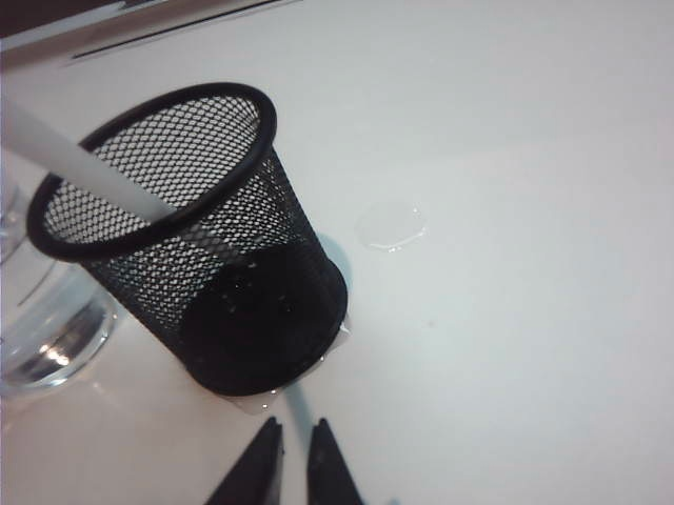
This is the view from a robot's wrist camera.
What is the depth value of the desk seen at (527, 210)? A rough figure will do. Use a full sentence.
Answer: The desk seen at (527, 210) is at a depth of 23 centimetres.
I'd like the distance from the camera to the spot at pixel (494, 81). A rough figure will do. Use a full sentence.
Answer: Seen from the camera, the spot at pixel (494, 81) lies at a depth of 32 centimetres.
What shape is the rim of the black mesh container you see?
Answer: The rim of the black mesh container is round.
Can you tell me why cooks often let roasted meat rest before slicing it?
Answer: Resting helps the meat keep more of its juices when it is cut.
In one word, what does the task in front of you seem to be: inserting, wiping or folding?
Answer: Inserting
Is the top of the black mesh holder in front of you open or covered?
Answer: The top of the black mesh holder is open.
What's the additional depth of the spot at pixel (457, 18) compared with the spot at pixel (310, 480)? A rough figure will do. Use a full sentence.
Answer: The depth offset of the spot at pixel (457, 18) relative to the spot at pixel (310, 480) is 23 centimetres.
